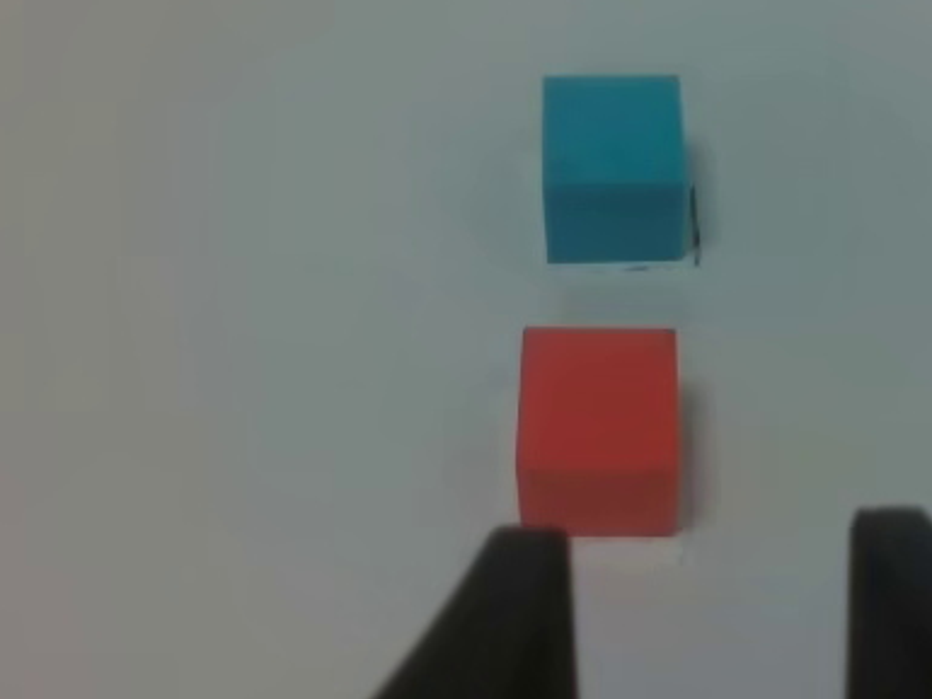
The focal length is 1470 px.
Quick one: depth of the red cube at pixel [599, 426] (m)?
0.364
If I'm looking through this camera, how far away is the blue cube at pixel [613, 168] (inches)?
16.3
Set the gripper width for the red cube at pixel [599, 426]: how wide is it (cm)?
4.1
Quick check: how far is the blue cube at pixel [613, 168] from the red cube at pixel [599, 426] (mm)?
83
